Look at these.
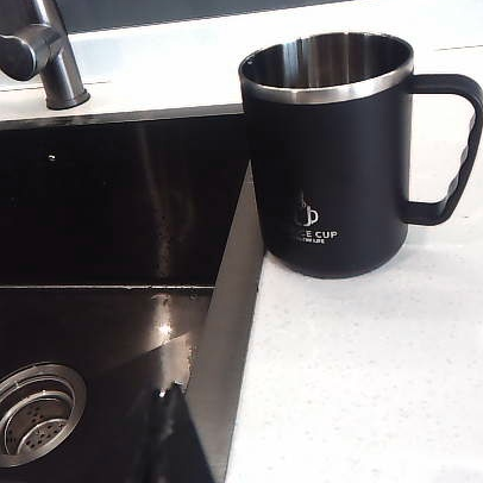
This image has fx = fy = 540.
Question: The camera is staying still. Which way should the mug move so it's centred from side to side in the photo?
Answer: left

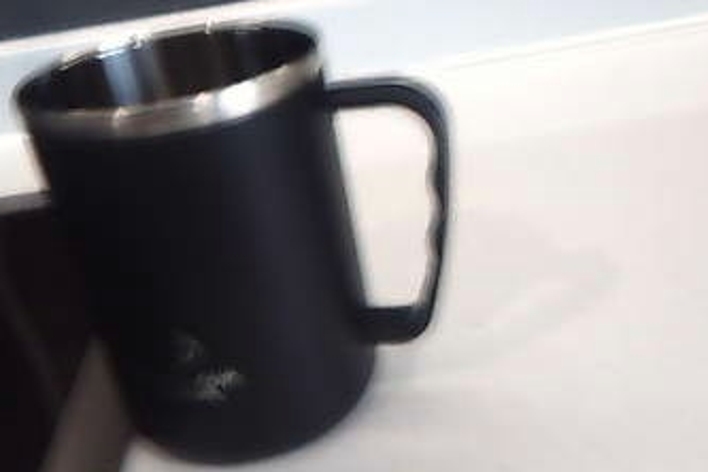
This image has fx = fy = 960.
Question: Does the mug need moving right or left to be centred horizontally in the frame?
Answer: right

